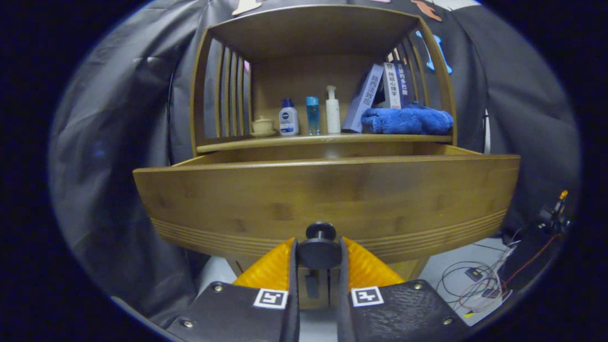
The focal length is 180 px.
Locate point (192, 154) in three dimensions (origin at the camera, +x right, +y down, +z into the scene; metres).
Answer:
(-0.495, -0.083, 0.694)

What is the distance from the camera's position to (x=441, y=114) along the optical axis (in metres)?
0.275

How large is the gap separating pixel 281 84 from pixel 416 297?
0.738 metres

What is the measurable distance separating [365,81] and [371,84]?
35 millimetres

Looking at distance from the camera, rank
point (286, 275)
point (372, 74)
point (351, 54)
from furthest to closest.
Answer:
point (351, 54) → point (372, 74) → point (286, 275)

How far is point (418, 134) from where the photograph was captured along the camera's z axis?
295 mm

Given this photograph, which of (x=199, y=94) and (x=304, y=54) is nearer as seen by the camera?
(x=199, y=94)

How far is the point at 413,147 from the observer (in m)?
0.355

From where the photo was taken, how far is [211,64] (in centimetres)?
60.5

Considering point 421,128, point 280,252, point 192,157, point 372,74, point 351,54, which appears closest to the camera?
point 280,252

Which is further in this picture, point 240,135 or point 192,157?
point 192,157

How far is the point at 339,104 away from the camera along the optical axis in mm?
618

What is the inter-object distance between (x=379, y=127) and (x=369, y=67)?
0.445 meters

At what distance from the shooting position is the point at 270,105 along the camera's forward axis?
65.0cm

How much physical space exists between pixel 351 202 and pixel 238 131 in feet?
1.804

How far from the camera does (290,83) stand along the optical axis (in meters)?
0.619

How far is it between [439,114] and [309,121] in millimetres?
415

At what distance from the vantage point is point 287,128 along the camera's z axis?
58.3 cm

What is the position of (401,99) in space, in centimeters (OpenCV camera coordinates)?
(27.6, -24.0, 43.1)

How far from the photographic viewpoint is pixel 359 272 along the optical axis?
0.083 m

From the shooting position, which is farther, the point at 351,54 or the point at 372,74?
the point at 351,54

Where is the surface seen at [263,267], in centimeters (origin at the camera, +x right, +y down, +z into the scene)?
(-2.5, 6.5, 9.2)

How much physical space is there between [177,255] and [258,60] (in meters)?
0.907
